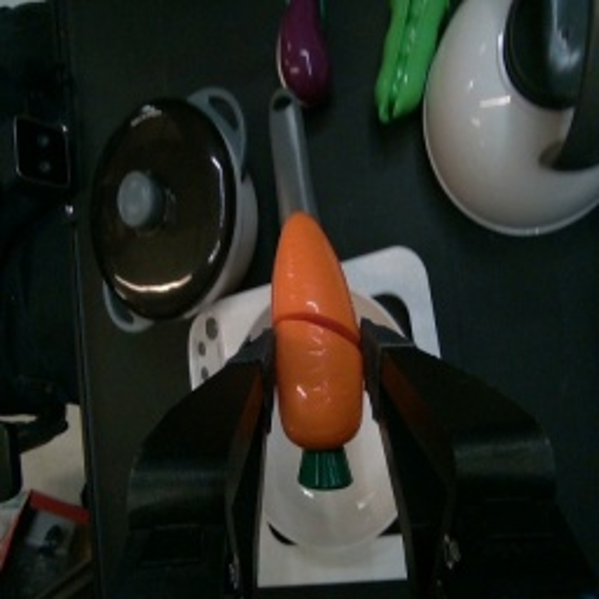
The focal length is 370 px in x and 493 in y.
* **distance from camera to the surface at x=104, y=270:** 25cm
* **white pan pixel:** x=354, y=520
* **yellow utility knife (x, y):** yellow utility knife not found
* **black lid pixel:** x=164, y=207
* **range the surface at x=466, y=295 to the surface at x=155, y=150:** 22cm
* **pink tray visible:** no
